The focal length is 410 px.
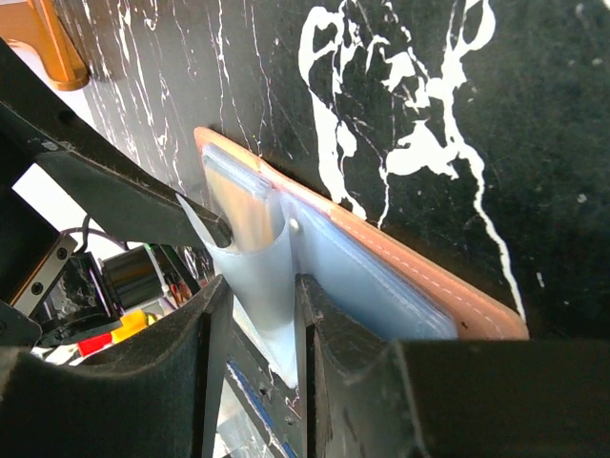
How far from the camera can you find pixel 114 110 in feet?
1.283

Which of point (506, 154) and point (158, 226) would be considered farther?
point (158, 226)

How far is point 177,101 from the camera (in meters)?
0.211

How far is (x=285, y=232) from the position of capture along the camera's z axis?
139 millimetres

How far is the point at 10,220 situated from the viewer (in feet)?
0.582

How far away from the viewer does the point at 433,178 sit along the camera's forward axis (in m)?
0.085

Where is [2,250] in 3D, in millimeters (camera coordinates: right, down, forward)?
(-134, 9, 174)

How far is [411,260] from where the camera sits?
3.87 inches

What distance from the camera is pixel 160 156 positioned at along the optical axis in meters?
0.291

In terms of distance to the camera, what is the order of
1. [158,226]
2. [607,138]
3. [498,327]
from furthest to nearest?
1. [158,226]
2. [498,327]
3. [607,138]

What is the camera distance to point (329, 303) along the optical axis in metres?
0.110

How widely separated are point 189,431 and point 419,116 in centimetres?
8.2

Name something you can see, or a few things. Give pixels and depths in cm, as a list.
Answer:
- card holder (449, 296): 9.1 cm

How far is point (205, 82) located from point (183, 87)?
31 mm

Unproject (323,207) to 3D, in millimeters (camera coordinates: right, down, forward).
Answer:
(5, -6, 123)

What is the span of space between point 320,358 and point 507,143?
2.14 inches

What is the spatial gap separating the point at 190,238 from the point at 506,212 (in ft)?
0.452

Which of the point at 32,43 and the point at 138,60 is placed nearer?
the point at 138,60
